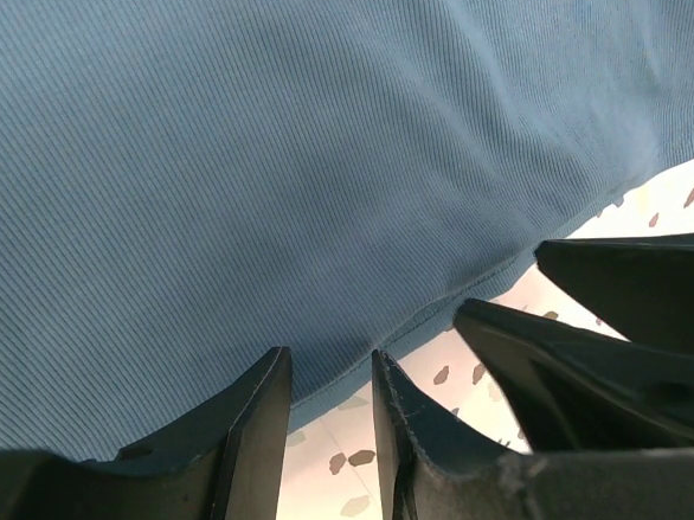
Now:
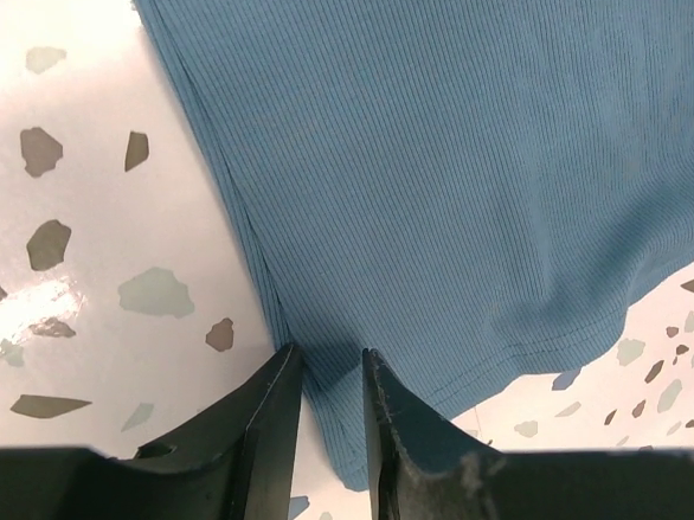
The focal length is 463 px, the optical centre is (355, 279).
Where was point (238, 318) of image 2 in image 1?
hidden
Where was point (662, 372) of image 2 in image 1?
hidden
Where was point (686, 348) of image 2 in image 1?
hidden
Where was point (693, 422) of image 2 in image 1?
hidden
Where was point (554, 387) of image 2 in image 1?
hidden
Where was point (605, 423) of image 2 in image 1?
hidden
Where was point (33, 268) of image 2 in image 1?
out of view
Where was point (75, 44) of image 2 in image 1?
out of view
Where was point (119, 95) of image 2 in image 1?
out of view
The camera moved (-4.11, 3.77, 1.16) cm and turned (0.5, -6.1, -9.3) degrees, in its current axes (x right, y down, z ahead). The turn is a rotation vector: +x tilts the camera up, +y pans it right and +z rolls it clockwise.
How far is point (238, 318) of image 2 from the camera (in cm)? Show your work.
Match in image 1: hidden, so can't triangulate
Depth by eye ≈ 14.0 cm
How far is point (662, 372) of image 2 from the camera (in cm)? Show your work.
Match in image 1: hidden, so can't triangulate
Depth by eye ≈ 23.7 cm
